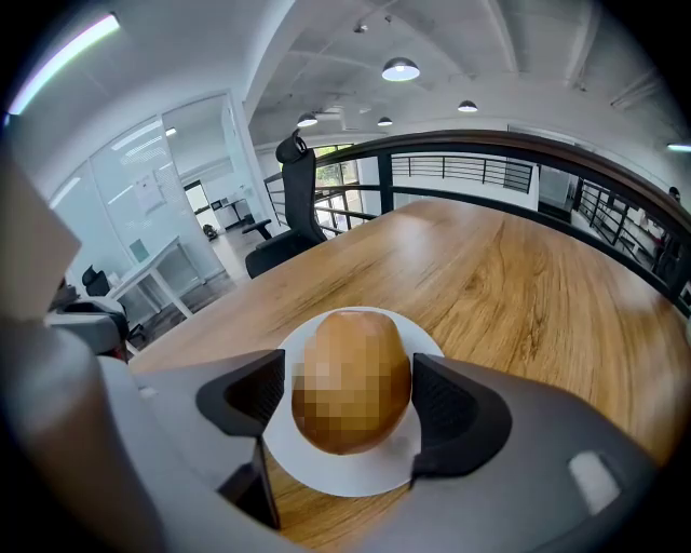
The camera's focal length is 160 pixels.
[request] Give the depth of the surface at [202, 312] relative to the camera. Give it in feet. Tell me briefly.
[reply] Its depth is about 0.8 feet.
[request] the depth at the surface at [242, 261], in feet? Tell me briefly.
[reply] Depth: 7.5 feet.
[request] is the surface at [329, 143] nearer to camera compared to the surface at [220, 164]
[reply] no
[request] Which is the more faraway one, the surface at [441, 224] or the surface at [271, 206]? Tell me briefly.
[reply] Looks like the surface at [271, 206].
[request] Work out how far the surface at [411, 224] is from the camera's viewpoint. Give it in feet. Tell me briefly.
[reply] 1.1 feet, roughly.
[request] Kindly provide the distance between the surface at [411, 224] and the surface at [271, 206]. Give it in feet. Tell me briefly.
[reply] Close to 8.1 feet.
